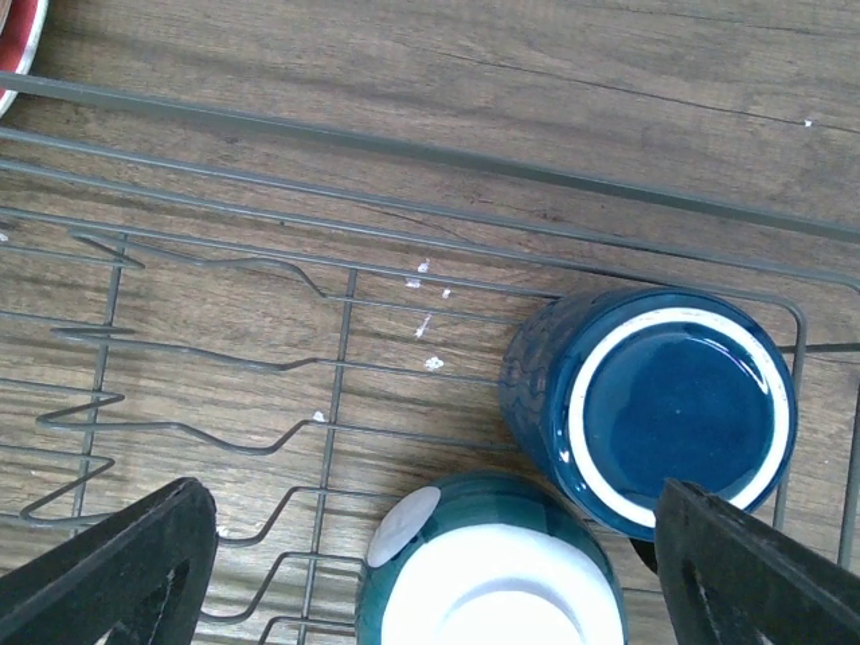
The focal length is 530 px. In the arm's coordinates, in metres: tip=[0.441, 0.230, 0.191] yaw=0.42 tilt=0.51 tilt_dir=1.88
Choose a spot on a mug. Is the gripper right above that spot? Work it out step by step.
Mug: pixel (479, 558)
Going straight down, the gripper lands at: (414, 412)
Gap right in the image ≈ 0.021 m
Gap up in the image ≈ -0.046 m
Image right, in the arm's axes = (cos(yaw), sin(yaw)) = (cos(0.42), sin(0.42)) = (0.913, 0.408)
Image up, in the arm's axes = (-sin(yaw), cos(yaw)) = (-0.408, 0.913)
Move = gap right · image right + gap up · image up = 0.021 · (0.913, 0.408) + (-0.046) · (-0.408, 0.913) = (0.038, -0.033) m
Goal = tip + move = (0.441, 0.230) + (0.038, -0.033) = (0.479, 0.197) m
Distance to move = √(0.038² + (-0.033)²) = 0.050 m
Lined up (within 0.02 m)? 0.050 ≥ 0.02, so no
